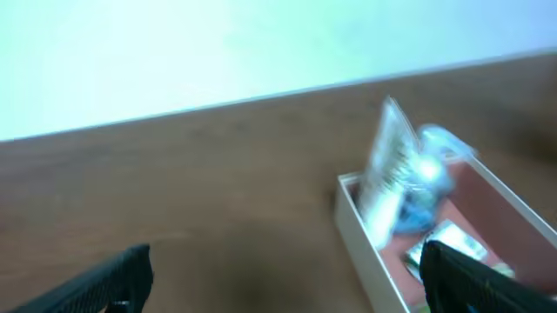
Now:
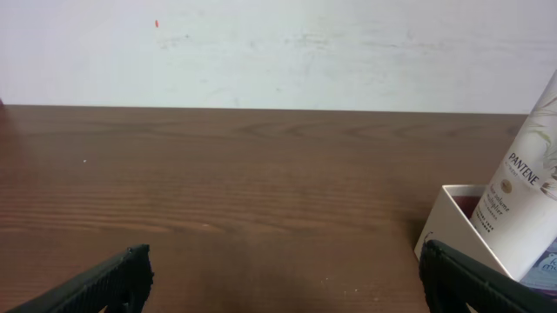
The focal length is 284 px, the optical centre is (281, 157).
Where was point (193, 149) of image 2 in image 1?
[150, 165]
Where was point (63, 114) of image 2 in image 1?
[12, 150]
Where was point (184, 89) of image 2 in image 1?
[126, 103]
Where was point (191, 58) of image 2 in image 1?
[125, 76]
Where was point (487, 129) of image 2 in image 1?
[397, 92]
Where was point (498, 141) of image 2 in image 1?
[404, 104]
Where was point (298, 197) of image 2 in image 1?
[246, 193]
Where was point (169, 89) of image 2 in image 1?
[111, 106]
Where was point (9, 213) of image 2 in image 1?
[6, 262]
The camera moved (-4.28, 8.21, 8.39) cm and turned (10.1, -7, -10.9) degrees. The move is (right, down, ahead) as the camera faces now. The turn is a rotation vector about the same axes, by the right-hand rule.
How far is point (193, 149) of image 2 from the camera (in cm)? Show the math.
Match in image 1: (150, 165)
Lens distortion: small
Corrected for the turn = (150, 165) rotated by (-10.1, 7, 10.9) degrees = (185, 193)
Disparity in y = 193 − 149 = 44 px
Pixels from centre = 193 − 157 = 36 px
Depth = (focal length × move down − pixels from centre × move ahead) ÷ disparity = (284 × 8.21 − 36 × 8.39) ÷ 44 = (2331.64 − 302.04) ÷ 44 = 2029.6 ÷ 44 = 46.1 cm
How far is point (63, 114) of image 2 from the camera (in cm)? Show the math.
Match in image 1: (12, 150)
Lens distortion: small
Corrected for the turn = (12, 150) rotated by (-10.1, 7, 10.9) degrees = (73, 155)
Disparity in y = 155 − 114 = 41 px
Pixels from centre = 155 − 157 = -2 px
Depth = (focal length × move down − pixels from centre × move ahead) ÷ disparity = (284 × 8.21 − (-2) × 8.39) ÷ 41 = (2331.64 − (-16.78)) ÷ 41 = 2348.42 ÷ 41 = 57.3 cm
